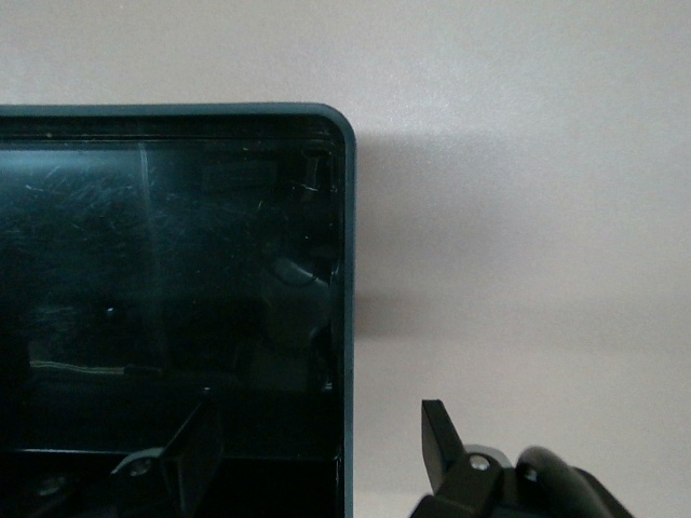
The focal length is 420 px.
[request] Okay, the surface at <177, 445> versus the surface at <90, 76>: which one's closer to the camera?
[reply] the surface at <177, 445>
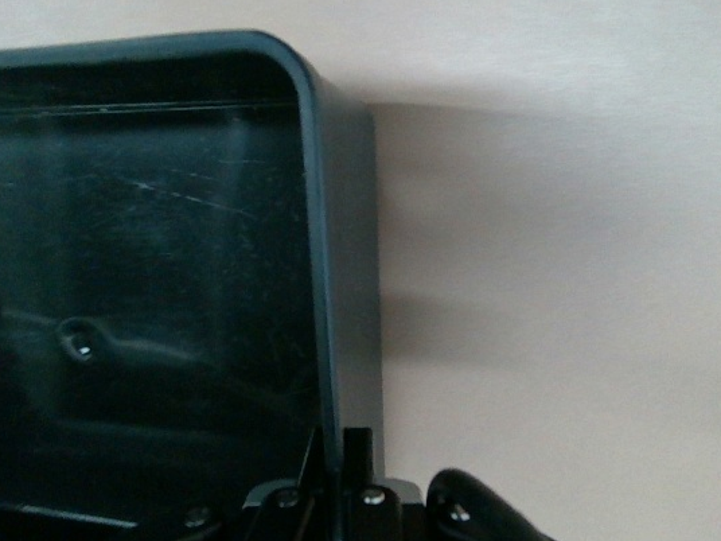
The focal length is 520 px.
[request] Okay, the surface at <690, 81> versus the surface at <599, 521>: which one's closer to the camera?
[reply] the surface at <690, 81>
